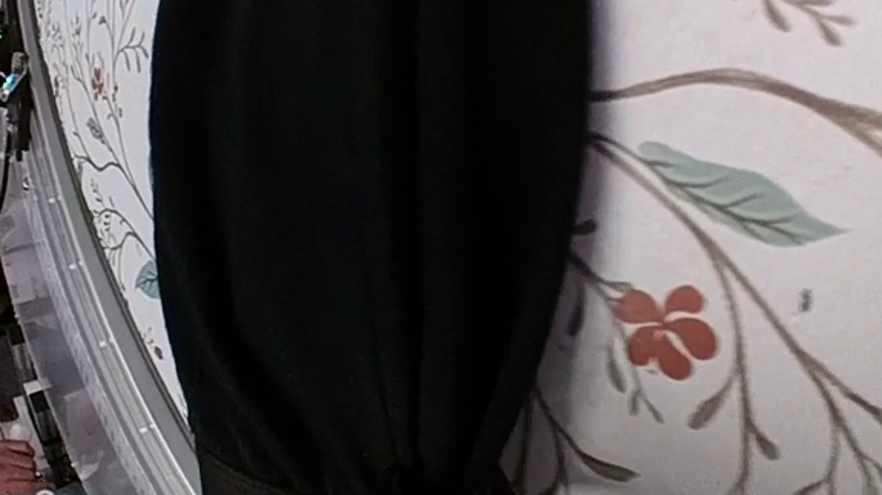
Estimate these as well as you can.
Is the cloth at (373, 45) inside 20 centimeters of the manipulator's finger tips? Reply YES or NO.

YES

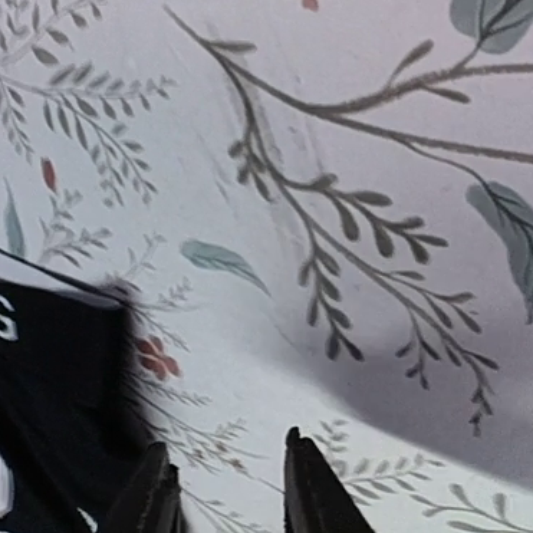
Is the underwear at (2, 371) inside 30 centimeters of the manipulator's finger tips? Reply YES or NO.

YES

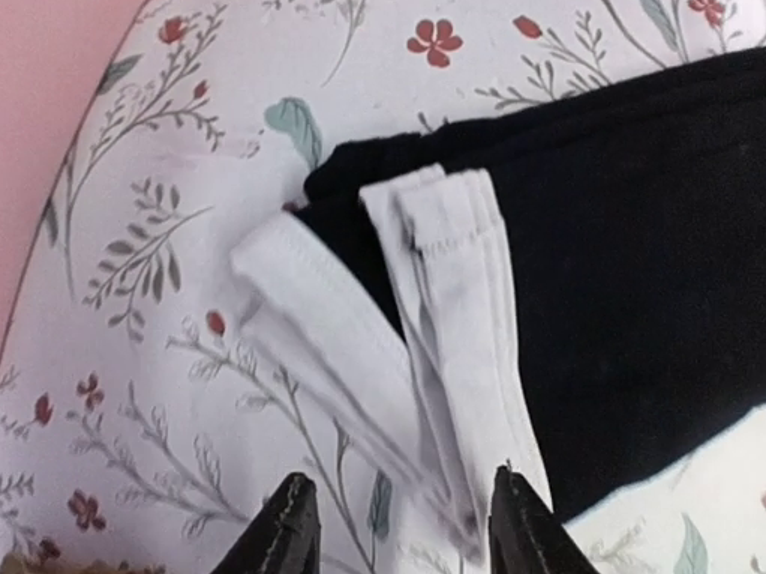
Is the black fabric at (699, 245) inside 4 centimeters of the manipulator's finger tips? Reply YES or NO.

NO

